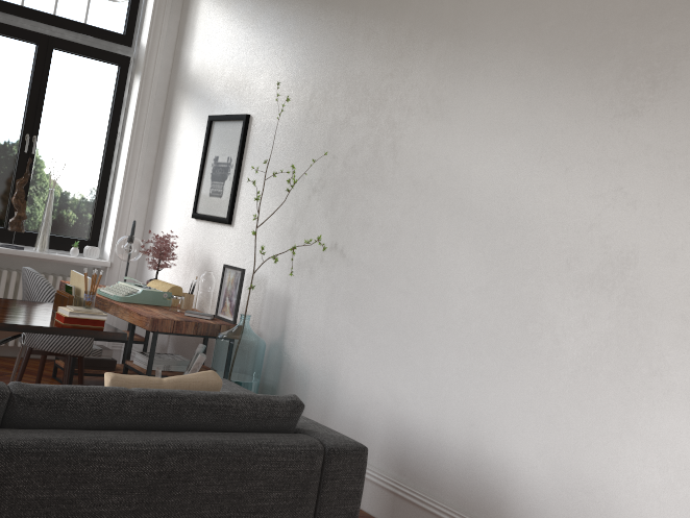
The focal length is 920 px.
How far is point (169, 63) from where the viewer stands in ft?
26.3

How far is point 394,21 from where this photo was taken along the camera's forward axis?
539 centimetres

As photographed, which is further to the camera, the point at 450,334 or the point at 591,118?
the point at 450,334

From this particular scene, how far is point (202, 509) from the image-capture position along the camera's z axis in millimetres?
3216

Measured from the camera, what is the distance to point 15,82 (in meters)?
7.59

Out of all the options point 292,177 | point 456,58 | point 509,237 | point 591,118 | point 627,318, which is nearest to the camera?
point 627,318

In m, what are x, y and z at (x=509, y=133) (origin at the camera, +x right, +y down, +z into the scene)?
(0.80, -0.61, 4.48)

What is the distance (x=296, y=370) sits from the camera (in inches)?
227

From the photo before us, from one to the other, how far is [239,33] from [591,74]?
3.63 m

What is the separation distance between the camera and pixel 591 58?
13.5 feet

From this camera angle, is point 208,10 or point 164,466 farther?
point 208,10

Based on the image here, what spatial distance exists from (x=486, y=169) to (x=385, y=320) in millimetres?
1059

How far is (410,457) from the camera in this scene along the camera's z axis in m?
4.78

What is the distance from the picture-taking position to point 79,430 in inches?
121

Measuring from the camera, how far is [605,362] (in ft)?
12.6

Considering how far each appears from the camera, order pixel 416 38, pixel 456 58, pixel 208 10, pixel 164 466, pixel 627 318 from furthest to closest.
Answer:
pixel 208 10 > pixel 416 38 > pixel 456 58 > pixel 627 318 > pixel 164 466

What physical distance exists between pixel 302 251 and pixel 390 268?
93 centimetres

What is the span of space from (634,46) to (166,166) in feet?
15.8

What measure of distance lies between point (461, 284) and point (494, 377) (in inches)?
20.8

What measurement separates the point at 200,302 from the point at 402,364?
1.93 m

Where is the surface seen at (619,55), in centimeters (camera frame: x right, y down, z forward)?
(120, -89, 397)

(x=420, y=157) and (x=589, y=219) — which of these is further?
(x=420, y=157)

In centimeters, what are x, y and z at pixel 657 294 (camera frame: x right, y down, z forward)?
(125, 14, 366)
